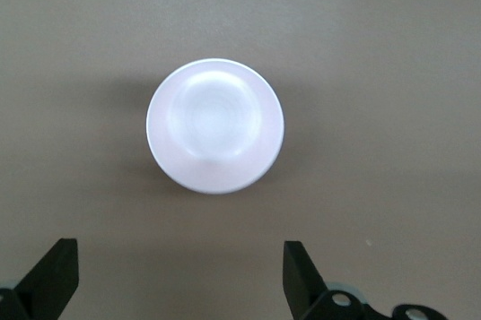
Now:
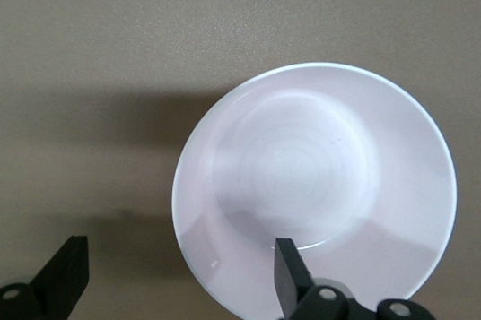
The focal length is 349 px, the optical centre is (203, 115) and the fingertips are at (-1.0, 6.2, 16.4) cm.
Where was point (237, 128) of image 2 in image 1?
[182, 94]
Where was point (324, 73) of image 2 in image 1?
[223, 63]
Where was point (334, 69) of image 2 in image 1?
[226, 62]
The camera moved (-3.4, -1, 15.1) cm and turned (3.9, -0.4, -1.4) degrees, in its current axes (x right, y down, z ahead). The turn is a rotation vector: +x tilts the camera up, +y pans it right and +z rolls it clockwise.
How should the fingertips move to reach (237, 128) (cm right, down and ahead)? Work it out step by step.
Match in image 1: (182, 94)
Lens distortion: small
Without the rotation = (182, 94) rotated by (-3.9, 0.4, 1.4) degrees = (185, 117)
Parallax in x = 185 - 237 = -52 px
Pixels from centre = 185 - 203 = -18 px
Depth = (focal length * move right - pixels from centre * move ahead) / parallax = (349 * (-3.4) - (-18) * 15.1) / (-52) = (-1186.6 - (-271.8)) / (-52) = -914.8 / (-52) = 17.6 cm
Right of the camera = (x - centre x) * depth / focal length = (237 - 203) * 17.6 / 349 = 1.7 cm
Down from the camera = (y - centre y) * depth / focal length = (128 - 115) * 17.6 / 349 = 0.7 cm
From the fingertips = (right, down, depth) - fingertips = (1.7, 0.7, 17.6) - (-1.0, 6.2, 16.4) = (2.7, -5.5, 1.2) cm
Between the fingers? no
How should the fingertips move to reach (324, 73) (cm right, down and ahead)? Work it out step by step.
Match in image 1: (223, 63)
Lens distortion: small
Without the rotation = (223, 63) rotated by (-3.9, 0.4, 1.4) degrees = (226, 88)
Parallax in x = 226 - 324 = -98 px
Pixels from centre = 226 - 203 = 23 px
Depth = (focal length * move right - pixels from centre * move ahead) / parallax = (349 * (-3.4) - 23 * 15.1) / (-98) = (-1186.6 - 347.3) / (-98) = -1533.9 / (-98) = 15.7 cm
Right of the camera = (x - centre x) * depth / focal length = (324 - 203) * 15.7 / 349 = 5.4 cm
Down from the camera = (y - centre y) * depth / focal length = (73 - 115) * 15.7 / 349 = -1.9 cm
From the fingertips = (right, down, depth) - fingertips = (5.4, -1.9, 15.7) - (-1.0, 6.2, 16.4) = (6.4, -8.1, -0.7) cm
Between the fingers? no
